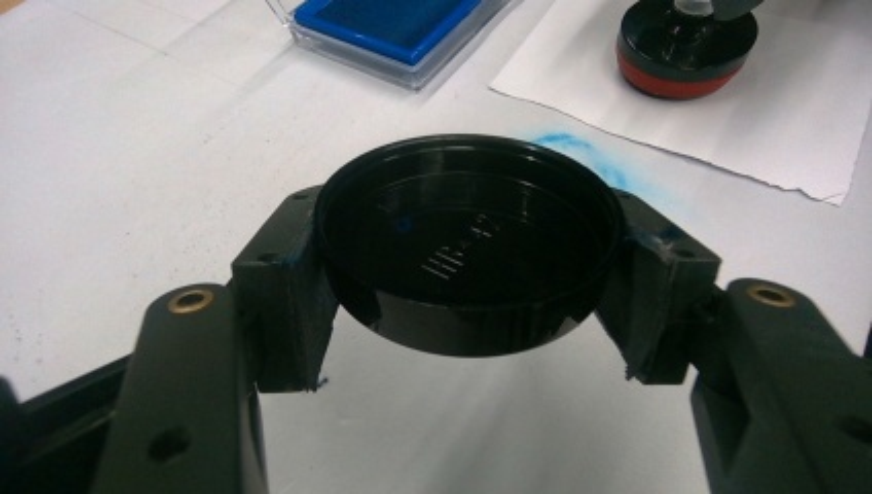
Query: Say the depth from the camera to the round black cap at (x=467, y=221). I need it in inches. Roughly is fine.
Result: approximately 4in
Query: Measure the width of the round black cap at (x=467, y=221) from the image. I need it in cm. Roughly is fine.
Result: approximately 5cm
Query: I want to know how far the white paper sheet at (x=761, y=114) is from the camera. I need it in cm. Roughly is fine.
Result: approximately 18cm
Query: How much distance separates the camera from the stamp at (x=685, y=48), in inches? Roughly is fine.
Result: approximately 7in
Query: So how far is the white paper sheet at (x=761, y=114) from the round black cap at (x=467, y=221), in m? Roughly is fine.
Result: approximately 0.16m
